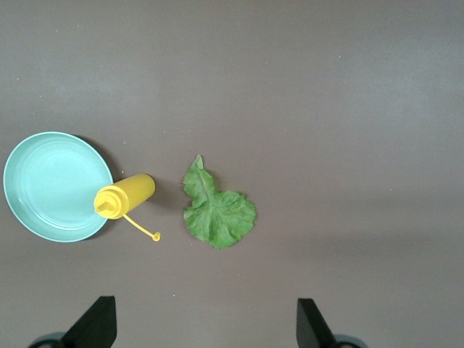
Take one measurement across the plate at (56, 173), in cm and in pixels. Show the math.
True size ≈ 19.5 cm
Opposite edges: (48, 238), (64, 133)
Size in pixels = √((64 - 48)² + (238 - 133)²) = 106 px
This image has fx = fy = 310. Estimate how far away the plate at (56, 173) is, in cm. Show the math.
Depth = focal length × true size / size in pixels = 310 × 19.5 / 106 = 57.0 cm
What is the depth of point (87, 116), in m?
0.537
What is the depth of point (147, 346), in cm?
62.8
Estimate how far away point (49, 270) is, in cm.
60.1
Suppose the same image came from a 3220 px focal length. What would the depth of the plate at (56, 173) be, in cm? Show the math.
Depth = focal length × true size / size in pixels = 3220 × 19.5 / 106 = 592.4 cm
